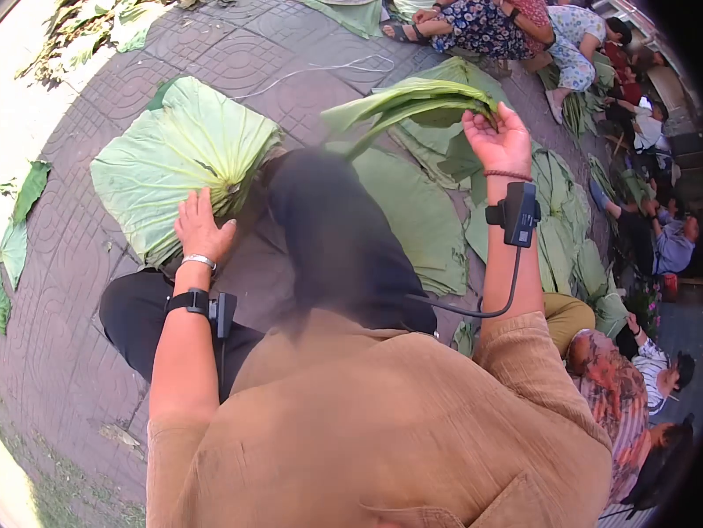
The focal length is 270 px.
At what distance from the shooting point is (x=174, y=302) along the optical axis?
307 millimetres

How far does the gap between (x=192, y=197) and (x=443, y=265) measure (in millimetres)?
741

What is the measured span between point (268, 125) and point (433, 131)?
60.0 centimetres

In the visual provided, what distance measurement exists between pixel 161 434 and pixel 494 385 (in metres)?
0.318

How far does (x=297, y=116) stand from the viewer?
2.528ft

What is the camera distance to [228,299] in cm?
36.4

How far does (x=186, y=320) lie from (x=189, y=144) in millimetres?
353

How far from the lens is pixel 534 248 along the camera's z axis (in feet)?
0.956

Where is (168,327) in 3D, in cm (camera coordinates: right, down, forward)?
(-23.6, 8.4, 28.6)

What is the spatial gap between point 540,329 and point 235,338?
1.388 feet

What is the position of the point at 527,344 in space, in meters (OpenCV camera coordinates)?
(0.195, 0.086, 0.241)

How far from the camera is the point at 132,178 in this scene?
0.393 m

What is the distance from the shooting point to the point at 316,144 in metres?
0.772

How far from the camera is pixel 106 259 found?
23.24 inches

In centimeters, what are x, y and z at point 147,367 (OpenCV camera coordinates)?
(-27.6, 14.5, 27.3)

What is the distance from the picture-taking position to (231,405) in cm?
24.3

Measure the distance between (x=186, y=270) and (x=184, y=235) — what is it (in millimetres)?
82

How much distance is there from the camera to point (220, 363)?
0.329 m
